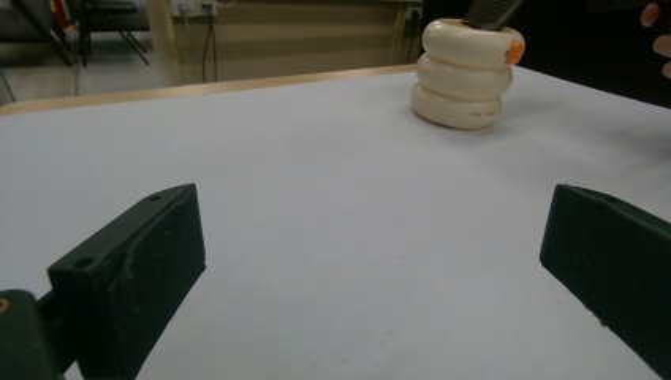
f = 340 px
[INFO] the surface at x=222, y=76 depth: 151.2 cm
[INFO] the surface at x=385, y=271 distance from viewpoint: 19.6 cm
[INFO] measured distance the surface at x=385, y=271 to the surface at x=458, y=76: 24.0 cm
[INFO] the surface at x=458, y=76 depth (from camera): 34.6 cm
